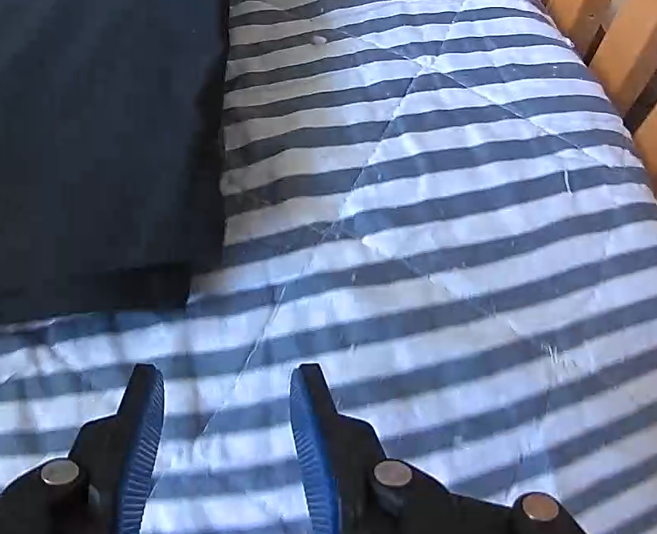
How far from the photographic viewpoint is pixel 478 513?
74 millimetres

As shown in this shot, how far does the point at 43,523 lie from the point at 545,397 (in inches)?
6.31

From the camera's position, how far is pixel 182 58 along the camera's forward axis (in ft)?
0.581

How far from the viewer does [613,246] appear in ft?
0.615

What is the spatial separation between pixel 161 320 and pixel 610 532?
18.8cm

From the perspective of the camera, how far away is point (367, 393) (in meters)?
0.162

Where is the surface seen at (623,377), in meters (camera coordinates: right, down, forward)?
(0.118, 0.042, 0.167)

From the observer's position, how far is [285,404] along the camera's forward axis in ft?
0.520

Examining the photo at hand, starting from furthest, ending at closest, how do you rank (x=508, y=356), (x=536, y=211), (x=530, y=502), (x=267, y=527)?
(x=536, y=211)
(x=508, y=356)
(x=267, y=527)
(x=530, y=502)

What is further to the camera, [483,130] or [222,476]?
[483,130]

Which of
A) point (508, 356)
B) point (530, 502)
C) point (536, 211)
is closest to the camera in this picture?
point (530, 502)

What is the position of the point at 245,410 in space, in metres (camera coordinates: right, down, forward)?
(-0.026, 0.047, 0.157)

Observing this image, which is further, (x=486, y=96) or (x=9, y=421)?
(x=486, y=96)

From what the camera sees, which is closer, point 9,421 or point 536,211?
point 9,421

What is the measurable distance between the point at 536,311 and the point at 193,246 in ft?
0.414

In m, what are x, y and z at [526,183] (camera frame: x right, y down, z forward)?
(0.084, -0.034, 0.195)

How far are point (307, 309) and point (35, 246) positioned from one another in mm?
102

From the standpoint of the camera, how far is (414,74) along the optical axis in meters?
0.213

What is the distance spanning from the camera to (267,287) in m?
0.173

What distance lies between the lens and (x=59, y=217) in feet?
0.530

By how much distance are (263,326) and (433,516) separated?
10.7 centimetres

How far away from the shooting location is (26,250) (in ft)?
0.520

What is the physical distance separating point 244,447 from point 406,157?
12.5 cm
